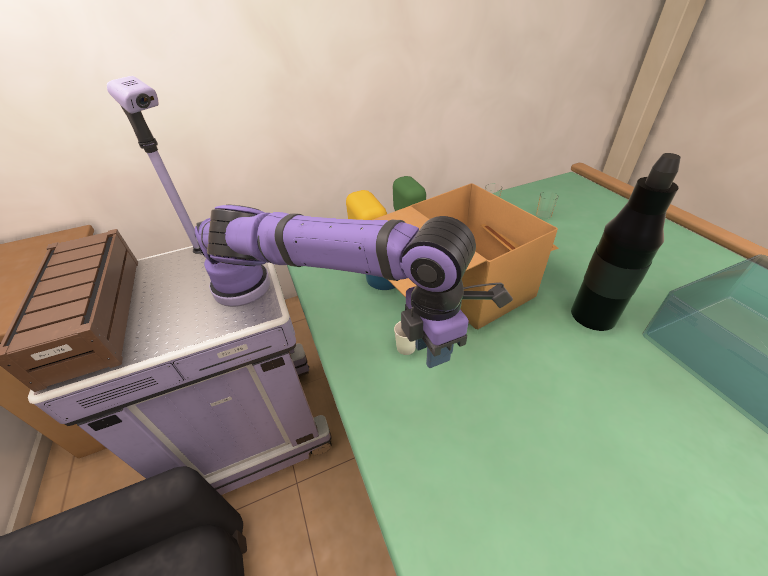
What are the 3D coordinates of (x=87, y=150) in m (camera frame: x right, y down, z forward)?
(-1.332, -0.618, 1.615)

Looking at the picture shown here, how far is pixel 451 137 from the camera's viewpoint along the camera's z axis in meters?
2.295

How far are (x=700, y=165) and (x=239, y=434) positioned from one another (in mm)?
3269

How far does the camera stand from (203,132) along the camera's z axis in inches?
68.80

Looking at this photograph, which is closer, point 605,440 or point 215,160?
point 605,440

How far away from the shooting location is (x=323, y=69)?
5.852 ft

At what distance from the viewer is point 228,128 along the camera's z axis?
1779 millimetres

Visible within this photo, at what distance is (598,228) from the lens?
1.545 m

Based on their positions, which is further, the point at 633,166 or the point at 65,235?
the point at 633,166

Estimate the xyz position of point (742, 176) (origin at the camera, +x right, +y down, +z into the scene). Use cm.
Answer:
(227.7, -70.8, 228.4)

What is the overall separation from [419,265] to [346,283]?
0.962 m

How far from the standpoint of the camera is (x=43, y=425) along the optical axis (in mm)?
1577

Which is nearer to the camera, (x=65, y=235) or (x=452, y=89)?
(x=65, y=235)

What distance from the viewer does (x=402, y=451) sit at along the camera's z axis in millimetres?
885

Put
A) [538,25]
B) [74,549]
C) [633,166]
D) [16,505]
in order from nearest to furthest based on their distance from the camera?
1. [74,549]
2. [16,505]
3. [538,25]
4. [633,166]

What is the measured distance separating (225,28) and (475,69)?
1335 millimetres

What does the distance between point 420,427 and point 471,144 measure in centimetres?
202.0

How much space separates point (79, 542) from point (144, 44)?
179.4cm

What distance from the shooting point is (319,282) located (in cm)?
137.6

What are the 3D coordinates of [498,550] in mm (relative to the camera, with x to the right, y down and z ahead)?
(232, 531, 727)

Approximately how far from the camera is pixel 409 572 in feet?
2.325

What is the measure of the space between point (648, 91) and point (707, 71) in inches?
11.97

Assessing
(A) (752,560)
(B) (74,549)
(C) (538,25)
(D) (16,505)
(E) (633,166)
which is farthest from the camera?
(E) (633,166)
